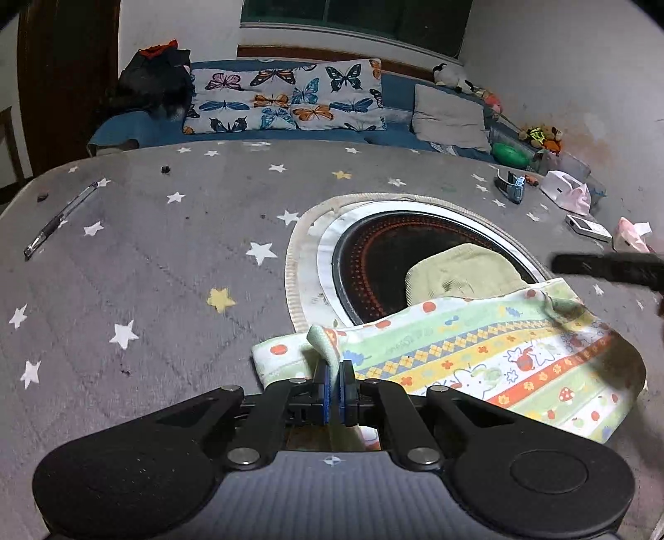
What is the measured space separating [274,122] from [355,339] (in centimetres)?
151.8

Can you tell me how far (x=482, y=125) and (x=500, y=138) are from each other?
6.17 inches

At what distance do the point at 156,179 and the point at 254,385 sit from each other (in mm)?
296

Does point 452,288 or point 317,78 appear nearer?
point 452,288

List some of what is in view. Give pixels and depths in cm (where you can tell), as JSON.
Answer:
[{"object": "desk", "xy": [166, 258], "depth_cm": 22.4}, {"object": "cloth", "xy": [490, 357], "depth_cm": 17.8}, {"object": "round black insert", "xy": [382, 249], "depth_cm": 28.0}, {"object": "pen", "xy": [52, 226]}]

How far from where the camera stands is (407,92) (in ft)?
5.434

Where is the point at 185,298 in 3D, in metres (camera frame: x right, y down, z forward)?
(-0.105, 0.004, 0.200)

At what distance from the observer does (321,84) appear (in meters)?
1.444

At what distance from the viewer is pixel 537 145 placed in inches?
61.72

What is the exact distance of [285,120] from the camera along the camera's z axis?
1404 mm

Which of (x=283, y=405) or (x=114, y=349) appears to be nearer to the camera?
(x=283, y=405)

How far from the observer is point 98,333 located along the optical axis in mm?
164

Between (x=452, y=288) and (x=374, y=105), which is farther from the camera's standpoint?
(x=374, y=105)

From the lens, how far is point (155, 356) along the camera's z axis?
6.47 inches

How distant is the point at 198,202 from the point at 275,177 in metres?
0.101

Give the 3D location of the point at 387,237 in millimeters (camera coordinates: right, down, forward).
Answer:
(52, -54, 296)

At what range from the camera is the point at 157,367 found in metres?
0.160

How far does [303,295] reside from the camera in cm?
22.1
